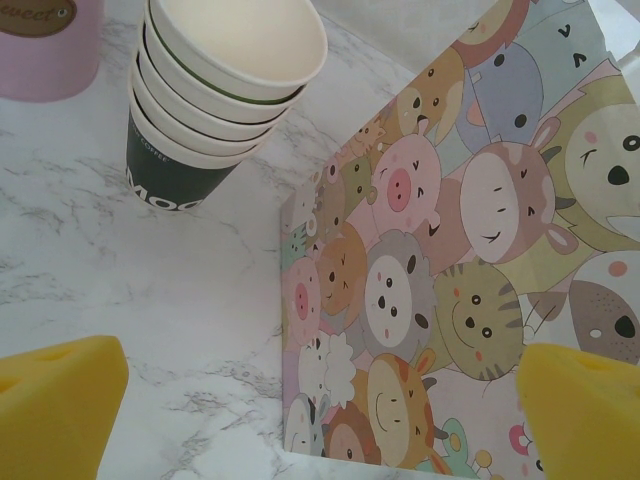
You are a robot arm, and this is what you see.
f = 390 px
Prompt: To centre the cup at (50, 37) in the frame, would a left or right pan of the camera help? Answer in JSON.
Response: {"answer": "left"}

Prompt: Would the left arm have the shorter reach to the cartoon-printed bag at (467, 234), if arms stood at the photo's left and right edges? Answer in JSON.
Response: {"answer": "no"}

